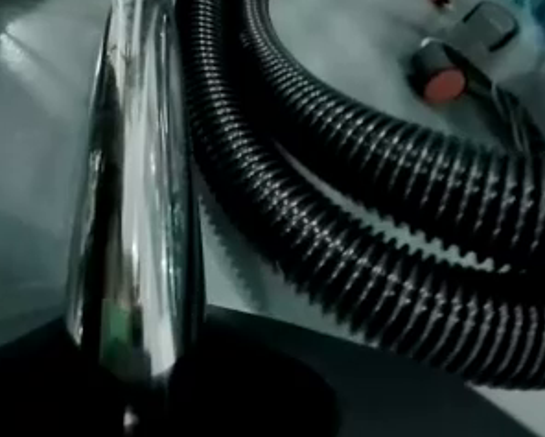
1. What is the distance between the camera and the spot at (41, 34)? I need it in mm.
about 154 mm
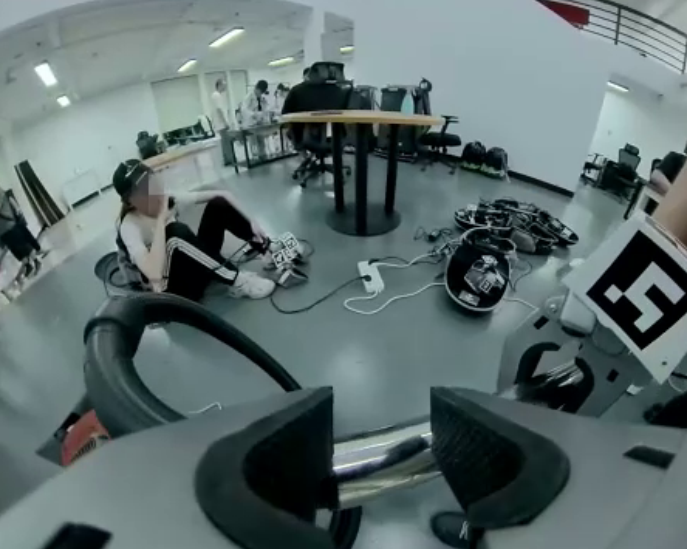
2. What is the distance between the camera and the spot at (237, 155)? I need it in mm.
about 3352 mm
